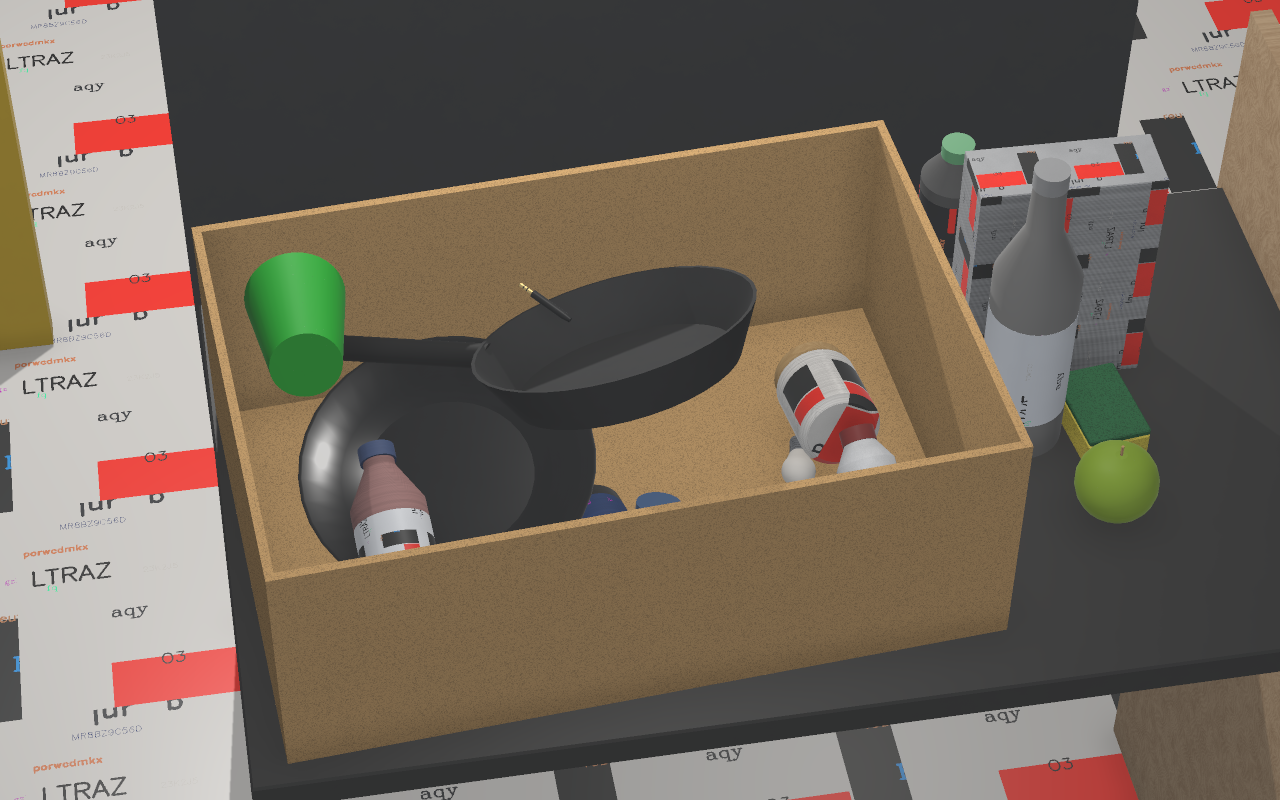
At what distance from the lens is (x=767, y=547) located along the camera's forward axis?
7.736ft

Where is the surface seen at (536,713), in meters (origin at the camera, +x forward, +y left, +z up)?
(2.435, 0.083, -0.252)

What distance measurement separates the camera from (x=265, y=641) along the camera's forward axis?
2436 millimetres

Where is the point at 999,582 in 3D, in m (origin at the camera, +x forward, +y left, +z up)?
(2.460, -0.292, -0.148)

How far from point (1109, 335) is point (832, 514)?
0.454m

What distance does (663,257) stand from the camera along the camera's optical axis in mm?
2663

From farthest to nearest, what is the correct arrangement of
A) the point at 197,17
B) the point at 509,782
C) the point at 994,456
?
the point at 509,782 → the point at 197,17 → the point at 994,456

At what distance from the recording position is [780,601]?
2409 mm

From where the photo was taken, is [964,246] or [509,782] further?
[509,782]

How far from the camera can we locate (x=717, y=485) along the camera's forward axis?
2614 mm

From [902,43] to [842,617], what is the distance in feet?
2.904

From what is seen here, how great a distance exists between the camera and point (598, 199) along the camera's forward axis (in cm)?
259.6

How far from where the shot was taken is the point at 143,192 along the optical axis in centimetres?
414.6

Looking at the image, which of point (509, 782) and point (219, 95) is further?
point (509, 782)

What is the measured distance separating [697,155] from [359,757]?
591 mm

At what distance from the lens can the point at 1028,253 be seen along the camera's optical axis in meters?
2.497

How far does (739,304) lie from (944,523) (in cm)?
25.3
